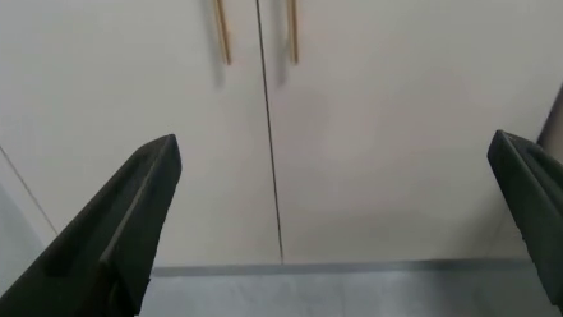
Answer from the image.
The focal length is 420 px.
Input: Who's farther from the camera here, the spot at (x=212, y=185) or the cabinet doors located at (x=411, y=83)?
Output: The spot at (x=212, y=185)
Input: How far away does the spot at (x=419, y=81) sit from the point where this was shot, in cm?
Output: 48.2 centimeters
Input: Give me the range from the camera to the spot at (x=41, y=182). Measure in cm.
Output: 60.5 centimeters
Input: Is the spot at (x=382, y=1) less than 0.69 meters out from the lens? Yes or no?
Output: Yes
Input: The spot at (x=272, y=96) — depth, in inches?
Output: 19.7 inches
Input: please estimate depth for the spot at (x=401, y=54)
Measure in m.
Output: 0.460 meters
